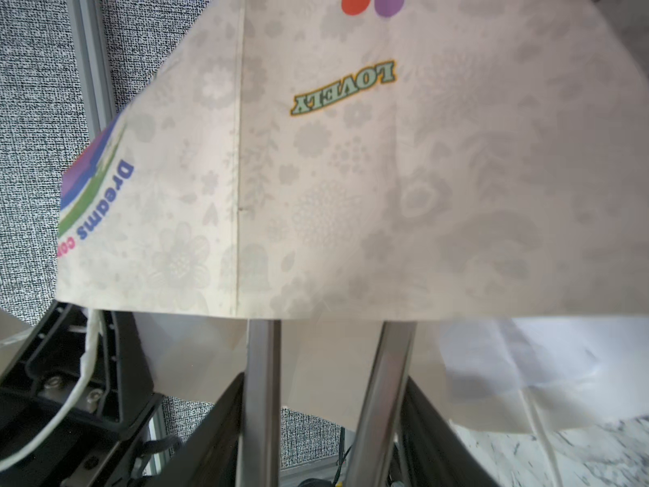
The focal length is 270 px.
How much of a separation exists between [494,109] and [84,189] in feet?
0.478

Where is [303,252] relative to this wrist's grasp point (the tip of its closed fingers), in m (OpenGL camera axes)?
(-0.005, 0.045, 0.014)

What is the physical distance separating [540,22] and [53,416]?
22.9cm

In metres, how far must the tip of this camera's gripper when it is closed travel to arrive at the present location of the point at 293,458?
0.664

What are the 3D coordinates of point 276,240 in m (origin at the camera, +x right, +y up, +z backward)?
(-0.015, 0.001, -0.085)

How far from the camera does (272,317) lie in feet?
0.268

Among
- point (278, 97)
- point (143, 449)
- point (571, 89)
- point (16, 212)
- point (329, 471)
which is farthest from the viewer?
point (329, 471)

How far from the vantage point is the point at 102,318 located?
12.9 centimetres

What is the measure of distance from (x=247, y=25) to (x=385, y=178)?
7.1 cm

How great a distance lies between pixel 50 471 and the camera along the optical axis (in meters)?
0.125

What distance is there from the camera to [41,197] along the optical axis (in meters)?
0.444

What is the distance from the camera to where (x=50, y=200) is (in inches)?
17.58

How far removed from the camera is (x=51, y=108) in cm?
42.6

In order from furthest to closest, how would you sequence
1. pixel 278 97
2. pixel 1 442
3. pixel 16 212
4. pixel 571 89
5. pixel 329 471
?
pixel 329 471, pixel 16 212, pixel 1 442, pixel 278 97, pixel 571 89

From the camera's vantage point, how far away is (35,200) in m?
0.442

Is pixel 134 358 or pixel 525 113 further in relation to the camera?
pixel 134 358

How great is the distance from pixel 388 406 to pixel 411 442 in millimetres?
16

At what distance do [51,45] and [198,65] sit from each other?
1.780 feet

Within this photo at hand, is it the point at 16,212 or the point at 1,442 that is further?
the point at 16,212

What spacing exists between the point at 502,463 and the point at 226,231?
0.222m

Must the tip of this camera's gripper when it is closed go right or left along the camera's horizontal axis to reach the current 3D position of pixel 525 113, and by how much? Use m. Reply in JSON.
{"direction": "right", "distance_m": 0.055}

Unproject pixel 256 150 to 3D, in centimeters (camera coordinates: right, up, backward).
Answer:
(-2.3, 2.9, -9.0)

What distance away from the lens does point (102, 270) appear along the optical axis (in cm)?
10.8

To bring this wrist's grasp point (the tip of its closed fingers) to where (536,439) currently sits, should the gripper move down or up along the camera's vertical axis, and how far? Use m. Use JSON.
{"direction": "down", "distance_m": 0.055}

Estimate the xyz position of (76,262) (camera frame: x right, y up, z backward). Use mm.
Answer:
(-102, -7, -112)

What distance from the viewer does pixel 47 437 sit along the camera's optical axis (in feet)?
0.432

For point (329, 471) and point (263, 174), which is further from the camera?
point (329, 471)
